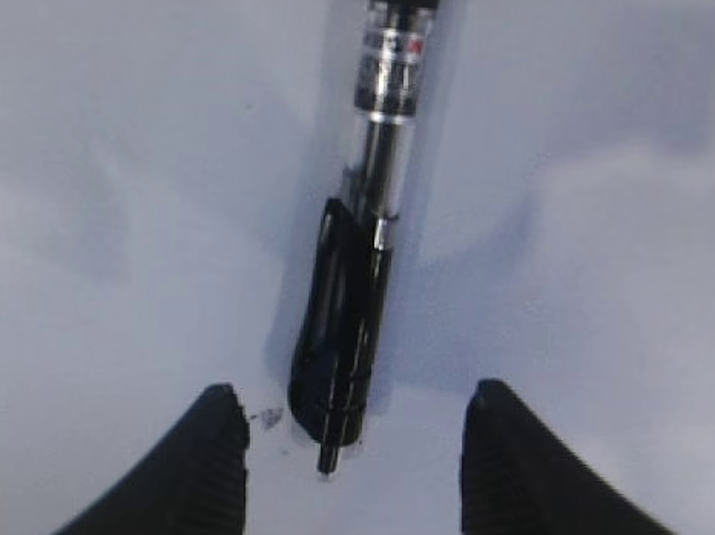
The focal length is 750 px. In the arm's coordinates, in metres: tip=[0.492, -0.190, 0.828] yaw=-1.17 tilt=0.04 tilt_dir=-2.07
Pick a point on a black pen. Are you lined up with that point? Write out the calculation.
Black pen: pixel (339, 336)
Spot straight below the gripper: (344, 320)
Offset right in the image: about -0.001 m
Offset up in the image: about -0.003 m
Image right, in the arm's axes = (cos(yaw), sin(yaw)) = (cos(-1.17), sin(-1.17)) = (0.390, -0.921)
Image up, in the arm's axes = (-sin(yaw), cos(yaw)) = (0.921, 0.390)
Move = offset right * image right + offset up * image up = -0.001 * (0.390, -0.921) + (-0.003) * (0.921, 0.390) = (-0.003, 0.000) m
Target = tip + move = (0.492, -0.190) + (-0.003, 0.000) = (0.489, -0.190) m
Distance to move = sqrt((-0.003)^2 + 0.000^2) = 0.003 m
Lined up (within 0.02 m)? 0.003 < 0.02, so yes
